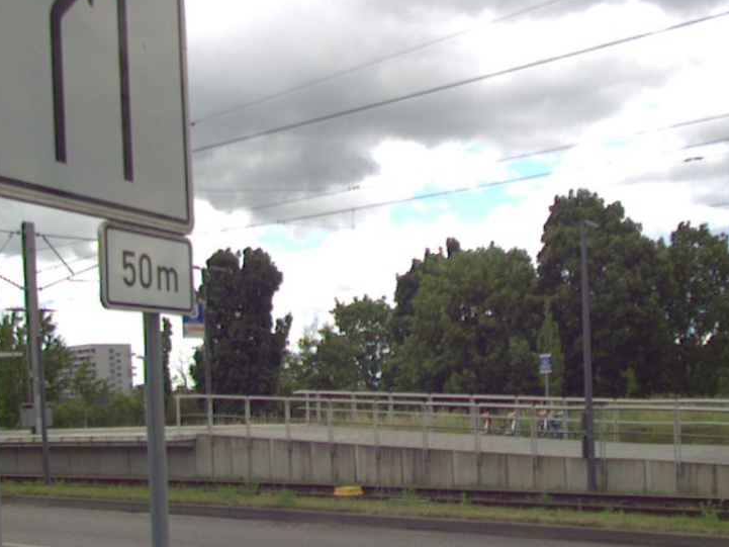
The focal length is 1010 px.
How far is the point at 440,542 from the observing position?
10.9m

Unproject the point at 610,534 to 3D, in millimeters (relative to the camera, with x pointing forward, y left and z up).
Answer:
(10559, -2617, -2694)

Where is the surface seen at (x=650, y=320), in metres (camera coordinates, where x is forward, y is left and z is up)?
(43.06, -12.09, -1.94)

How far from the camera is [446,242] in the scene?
52.0 meters

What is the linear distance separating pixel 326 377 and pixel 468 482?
2265 centimetres

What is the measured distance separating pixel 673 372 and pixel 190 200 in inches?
1786

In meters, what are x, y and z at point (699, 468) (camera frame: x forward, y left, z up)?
(16.81, -5.61, -3.19)

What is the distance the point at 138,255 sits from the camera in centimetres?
416

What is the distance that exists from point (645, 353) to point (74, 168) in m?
42.3

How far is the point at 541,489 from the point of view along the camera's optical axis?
1844cm

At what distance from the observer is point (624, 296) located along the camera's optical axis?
4273cm

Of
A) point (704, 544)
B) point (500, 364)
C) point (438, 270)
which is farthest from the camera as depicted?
point (438, 270)

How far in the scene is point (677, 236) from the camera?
4673 cm

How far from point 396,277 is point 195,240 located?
157ft

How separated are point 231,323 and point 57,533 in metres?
44.9

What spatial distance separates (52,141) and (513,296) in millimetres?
40597

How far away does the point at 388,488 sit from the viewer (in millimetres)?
20005

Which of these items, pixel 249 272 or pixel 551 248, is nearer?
pixel 551 248

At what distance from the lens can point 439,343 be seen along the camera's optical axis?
4737 centimetres

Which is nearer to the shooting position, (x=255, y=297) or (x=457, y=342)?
(x=457, y=342)

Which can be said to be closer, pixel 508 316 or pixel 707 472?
pixel 707 472

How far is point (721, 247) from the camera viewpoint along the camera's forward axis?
48.2 meters

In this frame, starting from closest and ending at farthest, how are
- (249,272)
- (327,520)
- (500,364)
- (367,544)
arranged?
(367,544) → (327,520) → (500,364) → (249,272)
